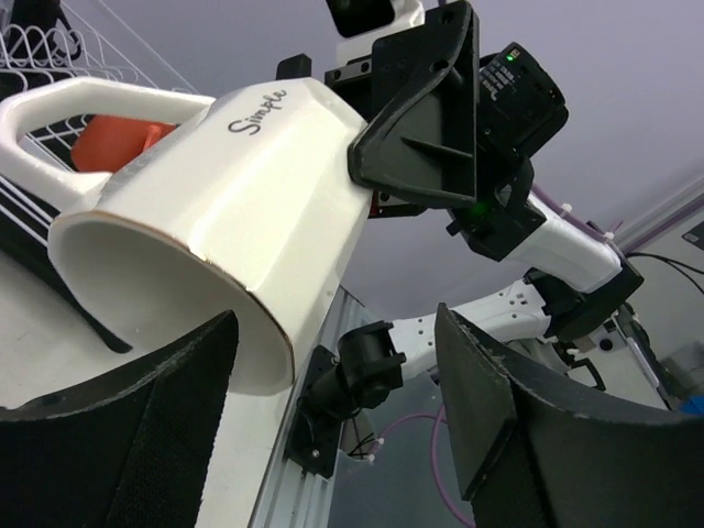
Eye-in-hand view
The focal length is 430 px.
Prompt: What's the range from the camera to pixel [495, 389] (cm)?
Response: 9.7

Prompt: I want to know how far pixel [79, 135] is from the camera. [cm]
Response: 47.6

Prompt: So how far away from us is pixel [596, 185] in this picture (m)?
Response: 0.715

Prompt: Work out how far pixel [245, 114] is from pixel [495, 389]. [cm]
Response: 11.6

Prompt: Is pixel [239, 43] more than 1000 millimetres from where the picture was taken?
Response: nope

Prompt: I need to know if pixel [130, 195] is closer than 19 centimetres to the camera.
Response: yep

